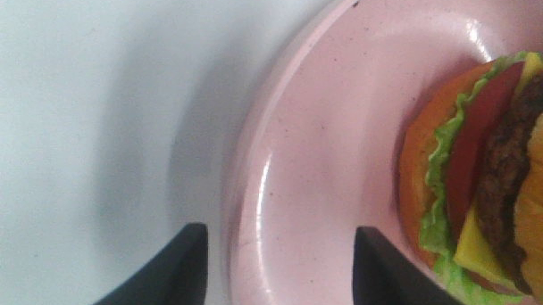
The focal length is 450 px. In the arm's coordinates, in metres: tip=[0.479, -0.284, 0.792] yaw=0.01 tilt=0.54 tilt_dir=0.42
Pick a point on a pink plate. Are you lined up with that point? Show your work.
Pink plate: pixel (304, 210)
Going straight down, the gripper lands at: (242, 226)
Error right in the image ≈ 0.025 m
Error up in the image ≈ 0.001 m
Image right, in the arm's axes = (cos(yaw), sin(yaw)) = (cos(0.01), sin(0.01)) = (1.000, 0.010)
Image up, in the arm's axes = (-sin(yaw), cos(yaw)) = (-0.010, 1.000)
Move = error right * image right + error up * image up = 0.025 * (1.000, 0.010) + 0.001 * (-0.010, 1.000) = (0.025, 0.001) m
New position = tip + move = (0.479, -0.284) + (0.025, 0.001) = (0.504, -0.283) m
Distance to move = sqrt(0.025^2 + 0.001^2) = 0.025 m
Lined up (within 0.02 m)? 0.025 >= 0.02, so no
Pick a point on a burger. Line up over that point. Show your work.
Burger: pixel (500, 185)
Going straight down, the gripper lands at: (242, 226)
Error right in the image ≈ 0.082 m
Error up in the image ≈ 0.011 m
Image right, in the arm's axes = (cos(yaw), sin(yaw)) = (cos(0.01), sin(0.01)) = (1.000, 0.010)
Image up, in the arm's axes = (-sin(yaw), cos(yaw)) = (-0.010, 1.000)
Move = error right * image right + error up * image up = 0.082 * (1.000, 0.010) + 0.011 * (-0.010, 1.000) = (0.082, 0.012) m
New position = tip + move = (0.479, -0.284) + (0.082, 0.012) = (0.561, -0.272) m
Distance to move = sqrt(0.082^2 + 0.012^2) = 0.083 m
Lined up already (within 0.02 m)? 0.083 >= 0.02, so no
